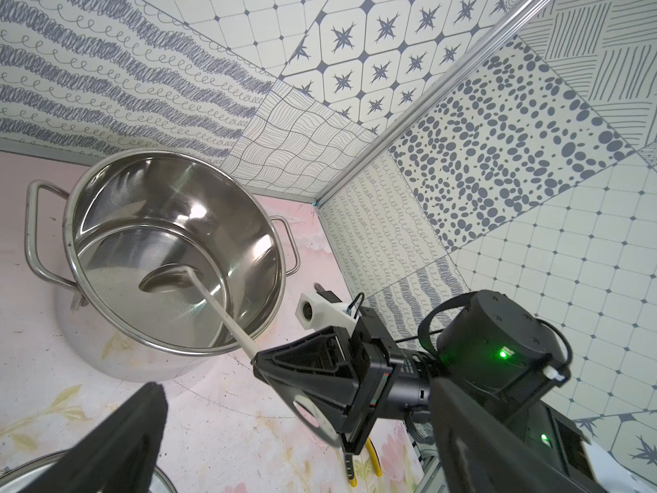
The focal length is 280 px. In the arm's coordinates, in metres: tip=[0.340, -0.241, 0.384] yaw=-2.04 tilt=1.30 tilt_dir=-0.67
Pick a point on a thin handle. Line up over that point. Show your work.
Thin handle: at (32, 196)
Where the gripper would land: (102, 484)
Error right in the image: about -0.161 m
Error up in the image: about 0.164 m
Image right, in the arm's axes = (cos(yaw), sin(yaw)) = (cos(-2.04), sin(-2.04)) = (-0.452, -0.892)
Image up, in the arm's axes = (-sin(yaw), cos(yaw)) = (0.892, -0.452)
Move = error right * image right + error up * image up = -0.161 * (-0.452, -0.892) + 0.164 * (0.892, -0.452) = (0.219, 0.069) m
Goal = tip + move = (0.340, -0.241) + (0.219, 0.069) = (0.559, -0.172) m
Length of the move = sqrt(0.219^2 + 0.069^2) = 0.230 m
Lined up before the move (within 0.02 m)? 0.230 >= 0.02, so no
